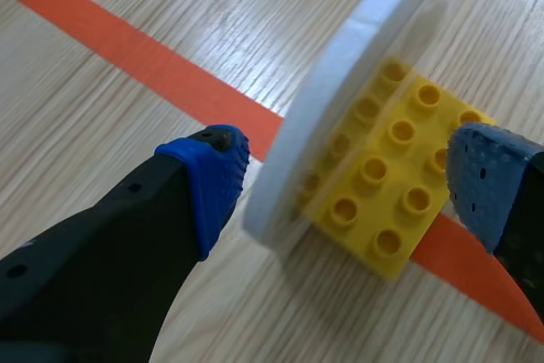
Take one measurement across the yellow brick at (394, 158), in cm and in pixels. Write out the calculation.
Actual size: about 6.2 cm
Endpoints: (342, 245), (438, 87)
Size in pixels = sqrt((438 - 342)^2 + (245 - 87)^2) = 185 px
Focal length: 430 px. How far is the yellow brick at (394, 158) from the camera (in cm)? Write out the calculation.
Depth = focal length * actual size / size in pixels = 430 * 6.2 / 185 = 14.4 cm
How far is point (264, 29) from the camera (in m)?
0.195
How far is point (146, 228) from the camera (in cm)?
8.7
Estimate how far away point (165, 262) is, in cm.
9.5
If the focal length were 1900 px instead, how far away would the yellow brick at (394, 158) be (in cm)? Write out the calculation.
Depth = focal length * actual size / size in pixels = 1900 * 6.2 / 185 = 63.7 cm
